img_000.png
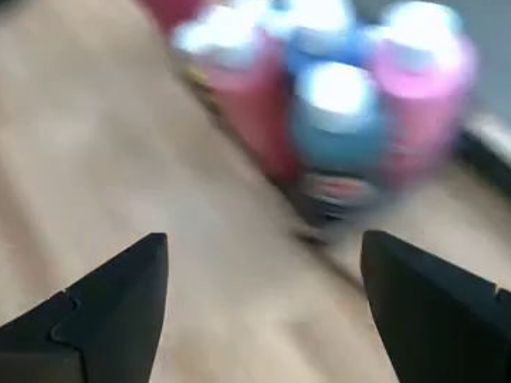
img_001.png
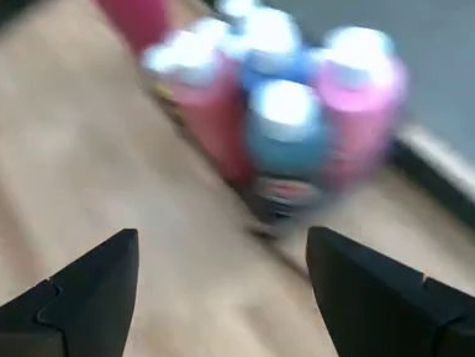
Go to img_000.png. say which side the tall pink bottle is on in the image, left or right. right
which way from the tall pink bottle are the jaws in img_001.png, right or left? left
